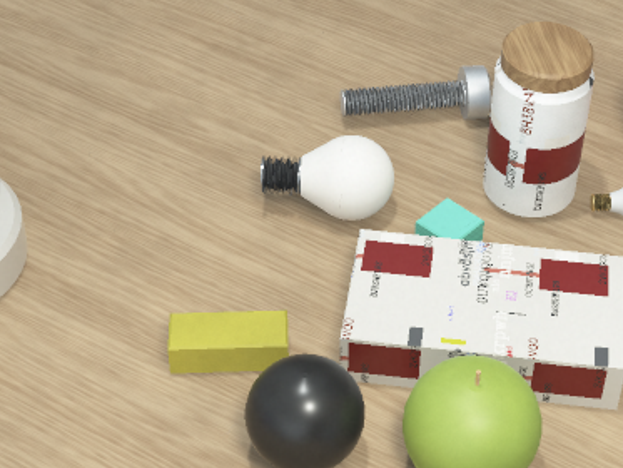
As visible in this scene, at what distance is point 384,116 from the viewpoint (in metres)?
1.056

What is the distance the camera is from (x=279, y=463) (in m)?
0.807

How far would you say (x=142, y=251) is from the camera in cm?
96.1

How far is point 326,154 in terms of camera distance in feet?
3.122

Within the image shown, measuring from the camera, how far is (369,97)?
103.2 centimetres

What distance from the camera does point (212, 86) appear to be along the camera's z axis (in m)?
1.079
